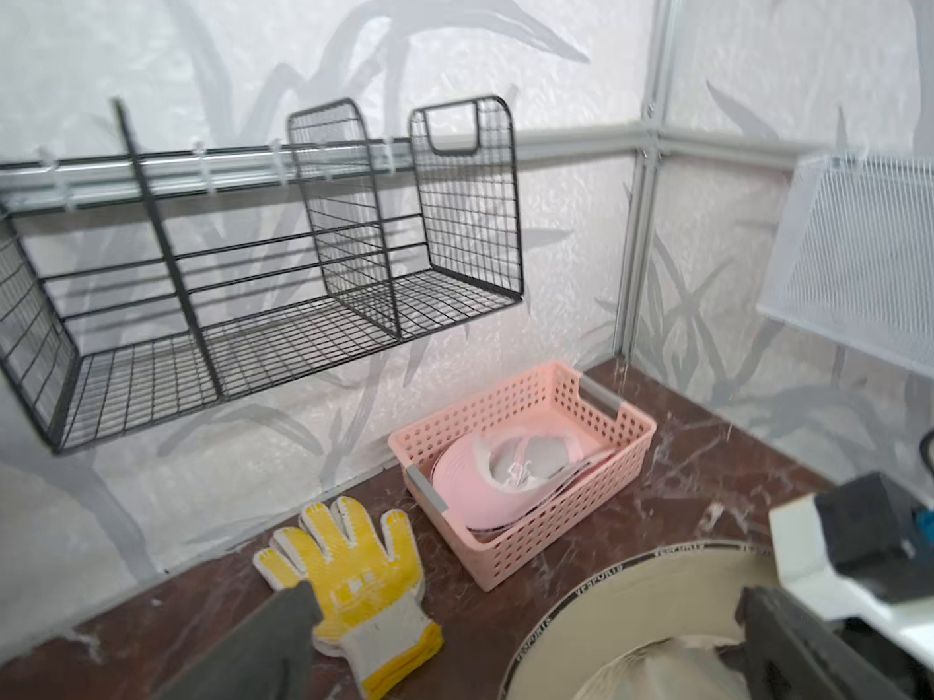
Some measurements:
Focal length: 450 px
If the image gets a direction arrow showing which way the yellow glove must move to reach the gripper, does it point left or right?
[a] left
[b] right
b
Someone sees this photo reflected in a mirror. Which half, right or left, should they look at to find the part of the beige fabric at pixel (667,617)?
[a] right
[b] left
b
